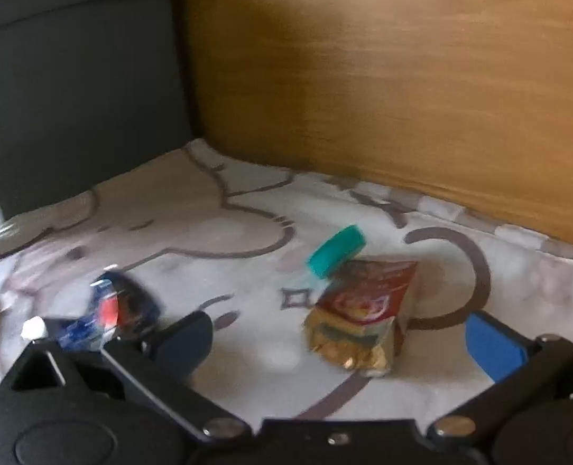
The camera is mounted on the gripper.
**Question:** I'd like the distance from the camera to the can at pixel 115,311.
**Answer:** About 22.5 centimeters from the camera.

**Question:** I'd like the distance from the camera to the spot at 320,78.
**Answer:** About 39.1 centimeters from the camera.

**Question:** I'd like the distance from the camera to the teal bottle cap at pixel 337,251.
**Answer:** About 27.5 centimeters from the camera.

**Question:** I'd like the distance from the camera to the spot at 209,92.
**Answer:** About 57.1 centimeters from the camera.

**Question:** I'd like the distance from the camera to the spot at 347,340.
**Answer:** About 22.0 centimeters from the camera.

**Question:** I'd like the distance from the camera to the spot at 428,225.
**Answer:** About 31.8 centimeters from the camera.

